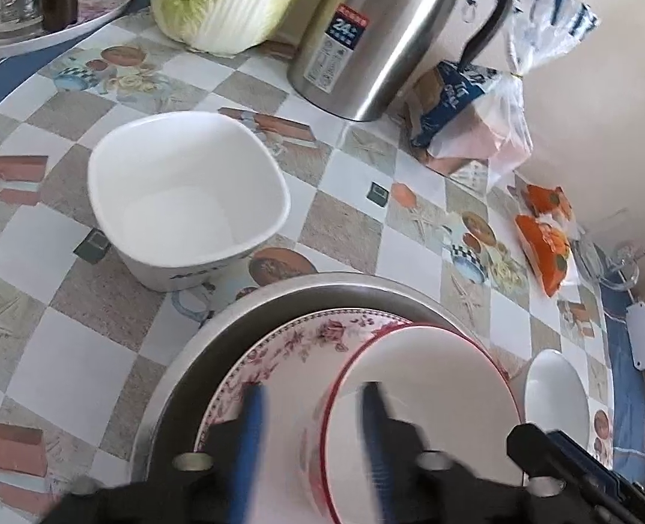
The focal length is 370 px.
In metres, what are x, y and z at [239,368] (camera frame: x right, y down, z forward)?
(-0.036, 0.046, 0.154)

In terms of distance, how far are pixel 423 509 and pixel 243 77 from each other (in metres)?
0.401

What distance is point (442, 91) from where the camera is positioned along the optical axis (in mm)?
357

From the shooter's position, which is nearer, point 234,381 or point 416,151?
point 234,381

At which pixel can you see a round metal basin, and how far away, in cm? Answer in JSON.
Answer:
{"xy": [190, 366], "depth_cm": 14.4}

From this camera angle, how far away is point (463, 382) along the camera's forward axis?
169 millimetres

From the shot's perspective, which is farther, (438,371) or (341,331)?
(341,331)

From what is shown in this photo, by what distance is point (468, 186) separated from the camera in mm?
422

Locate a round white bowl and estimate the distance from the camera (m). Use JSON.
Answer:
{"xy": [557, 397], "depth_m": 0.273}

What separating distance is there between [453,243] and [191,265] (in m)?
0.271

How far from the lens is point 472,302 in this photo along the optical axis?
327mm

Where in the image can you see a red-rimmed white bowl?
(430, 415)

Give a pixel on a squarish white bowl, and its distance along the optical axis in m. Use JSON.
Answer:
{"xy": [185, 198], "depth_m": 0.250}

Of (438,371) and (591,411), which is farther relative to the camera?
(591,411)

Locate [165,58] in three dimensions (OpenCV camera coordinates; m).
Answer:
(-0.164, -0.223, 0.326)

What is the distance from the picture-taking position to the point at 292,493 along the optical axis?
0.521 ft

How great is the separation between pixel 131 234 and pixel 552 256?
0.430m

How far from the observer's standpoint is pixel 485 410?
6.51 inches

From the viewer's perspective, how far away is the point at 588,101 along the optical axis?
0.395m

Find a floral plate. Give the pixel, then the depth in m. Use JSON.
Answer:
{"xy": [274, 366], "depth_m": 0.177}

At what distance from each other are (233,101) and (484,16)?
0.899 feet

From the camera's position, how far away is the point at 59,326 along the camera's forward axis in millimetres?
176
